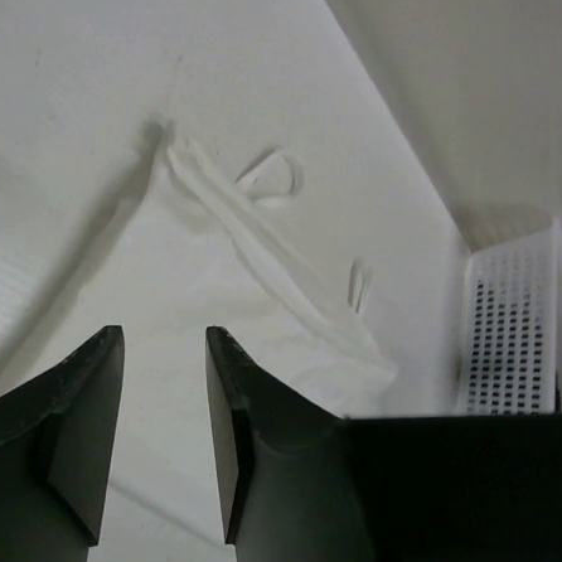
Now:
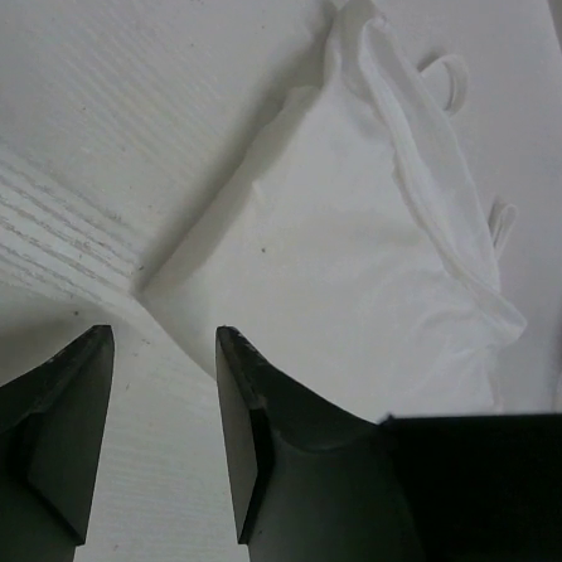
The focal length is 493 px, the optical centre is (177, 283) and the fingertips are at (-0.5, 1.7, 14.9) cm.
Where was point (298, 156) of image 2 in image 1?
[130, 257]
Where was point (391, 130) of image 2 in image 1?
[223, 222]
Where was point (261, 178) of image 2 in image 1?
[93, 281]
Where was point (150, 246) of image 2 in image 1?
out of view
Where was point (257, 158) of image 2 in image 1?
[86, 265]
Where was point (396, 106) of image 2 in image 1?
[221, 204]
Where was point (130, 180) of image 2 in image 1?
out of view
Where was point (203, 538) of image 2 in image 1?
out of view
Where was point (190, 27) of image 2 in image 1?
[17, 164]
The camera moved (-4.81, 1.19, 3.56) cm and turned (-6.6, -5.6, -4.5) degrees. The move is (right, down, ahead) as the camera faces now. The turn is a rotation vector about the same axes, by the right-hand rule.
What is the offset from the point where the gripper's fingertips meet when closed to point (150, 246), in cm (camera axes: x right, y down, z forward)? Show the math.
Same point in image 1: out of view, so can't triangulate
Depth by eye ≈ 17.3 cm
Right of the camera = (x − centre x) × depth ÷ focal length = (150 − 177) × 17.3 ÷ 493 = -0.9 cm
Down from the camera = (y − centre y) × depth ÷ focal length = (246 − 283) × 17.3 ÷ 493 = -1.3 cm
From the fingertips = (right, down, depth) − fingertips = (-0.9, -1.3, 17.3) − (-0.5, 1.7, 14.9) = (-0.4, -3.0, 2.4) cm
Is that point where the fingertips would close? no
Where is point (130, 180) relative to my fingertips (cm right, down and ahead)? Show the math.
Same point in image 1: out of view, so can't triangulate
Depth by eye ≈ 16.4 cm
Right of the camera = (x − centre x) × depth ÷ focal length = (130 − 177) × 16.4 ÷ 493 = -1.6 cm
Down from the camera = (y − centre y) × depth ÷ focal length = (180 − 283) × 16.4 ÷ 493 = -3.4 cm
From the fingertips = (right, down, depth) − fingertips = (-1.6, -3.4, 16.4) − (-0.5, 1.7, 14.9) = (-1.1, -5.1, 1.5) cm
Is that point where the fingertips would close? no
